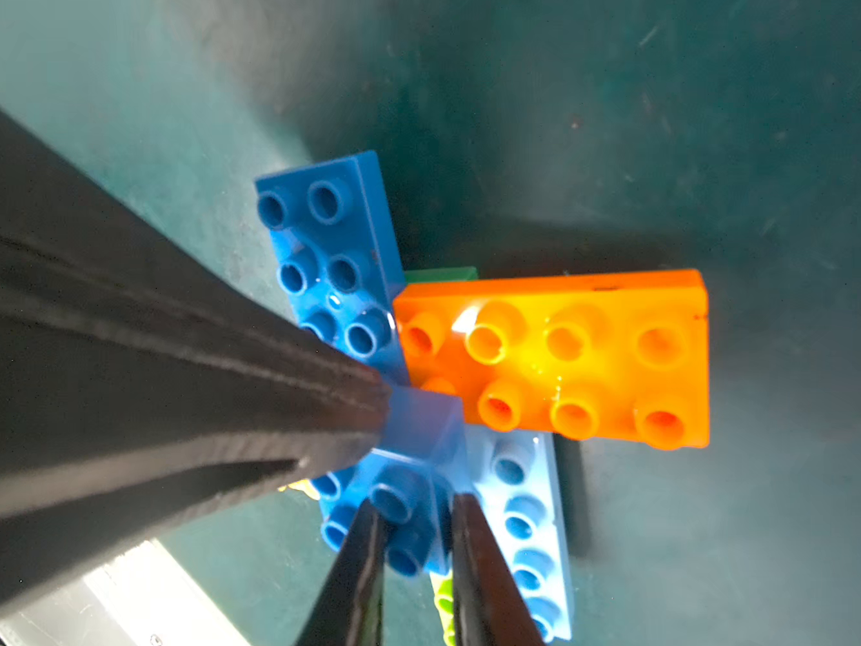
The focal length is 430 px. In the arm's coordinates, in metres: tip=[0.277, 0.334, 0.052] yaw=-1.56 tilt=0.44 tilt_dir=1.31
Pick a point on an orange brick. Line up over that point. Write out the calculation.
Orange brick: pixel (564, 359)
Spot straight below the gripper: (402, 527)
Offset right in the image ≈ 0.027 m
Offset up in the image ≈ 0.036 m
Image right, in the arm's axes = (cos(yaw), sin(yaw)) = (cos(-1.56), sin(-1.56)) = (0.011, -1.000)
Image up, in the arm's axes = (-sin(yaw), cos(yaw)) = (1.000, 0.011)
Move = offset right × image right + offset up × image up = 0.027 × (0.011, -1.000) + 0.036 × (1.000, 0.011) = (0.036, -0.027) m
New position = tip + move = (0.277, 0.334) + (0.036, -0.027) = (0.313, 0.307) m
Length of the move = √(0.036² + (-0.027)²) = 0.045 m
Lined up to begin with (within 0.02 m)? 0.045 ≥ 0.02, so no
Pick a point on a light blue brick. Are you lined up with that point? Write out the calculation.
Light blue brick: pixel (522, 520)
Spot straight below the gripper: (402, 527)
Offset right in the image ≈ 0.023 m
Offset up in the image ≈ -0.012 m
Image right, in the arm's axes = (cos(yaw), sin(yaw)) = (cos(-1.56), sin(-1.56)) = (0.011, -1.000)
Image up, in the arm's axes = (-sin(yaw), cos(yaw)) = (1.000, 0.011)
Move = offset right × image right + offset up × image up = 0.023 × (0.011, -1.000) + (-0.012) × (1.000, 0.011) = (-0.012, -0.023) m
New position = tip + move = (0.277, 0.334) + (-0.012, -0.023) = (0.265, 0.311) m
Length of the move = √((-0.012)² + (-0.023)²) = 0.026 m
Lined up (within 0.02 m)? 0.026 ≥ 0.02, so no
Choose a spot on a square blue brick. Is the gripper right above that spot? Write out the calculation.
Square blue brick: pixel (425, 426)
Spot straight below the gripper: (402, 527)
Offset right in the image ≈ 0.002 m
Offset up in the image ≈ 0.021 m
Image right, in the arm's axes = (cos(yaw), sin(yaw)) = (cos(-1.56), sin(-1.56)) = (0.011, -1.000)
Image up, in the arm's axes = (-sin(yaw), cos(yaw)) = (1.000, 0.011)
Move = offset right × image right + offset up × image up = 0.002 × (0.011, -1.000) + 0.021 × (1.000, 0.011) = (0.021, -0.002) m
New position = tip + move = (0.277, 0.334) + (0.021, -0.002) = (0.298, 0.332) m
Length of the move = √(0.021² + (-0.002)²) = 0.021 m
Lined up (within 0.02 m)? 0.021 ≥ 0.02, so no
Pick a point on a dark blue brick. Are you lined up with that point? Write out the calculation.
Dark blue brick: pixel (328, 246)
Spot straight below the gripper: (402, 527)
Offset right in the image ≈ -0.029 m
Offset up in the image ≈ 0.050 m
Image right, in the arm's axes = (cos(yaw), sin(yaw)) = (cos(-1.56), sin(-1.56)) = (0.011, -1.000)
Image up, in the arm's axes = (-sin(yaw), cos(yaw)) = (1.000, 0.011)
Move = offset right × image right + offset up × image up = -0.029 × (0.011, -1.000) + 0.050 × (1.000, 0.011) = (0.050, 0.030) m
New position = tip + move = (0.277, 0.334) + (0.050, 0.030) = (0.327, 0.364) m
Length of the move = √(0.050² + 0.030²) = 0.058 m
Lined up (within 0.02 m)? 0.058 ≥ 0.02, so no
